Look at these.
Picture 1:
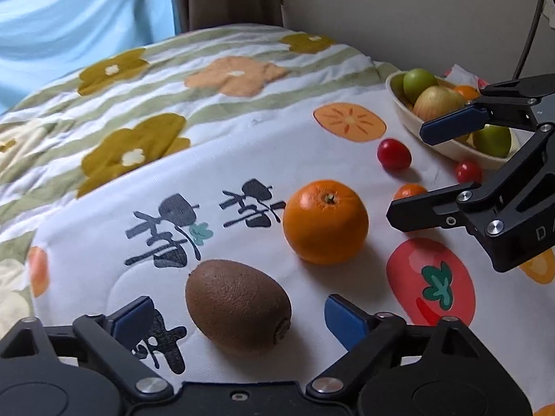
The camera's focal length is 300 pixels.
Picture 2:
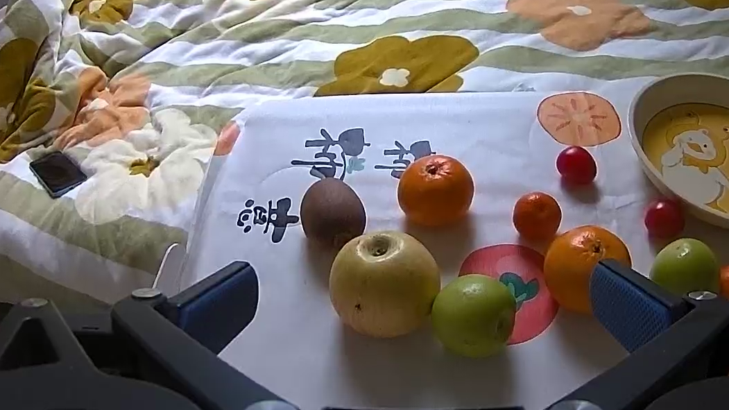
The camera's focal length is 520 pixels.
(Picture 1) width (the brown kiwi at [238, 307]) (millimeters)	64
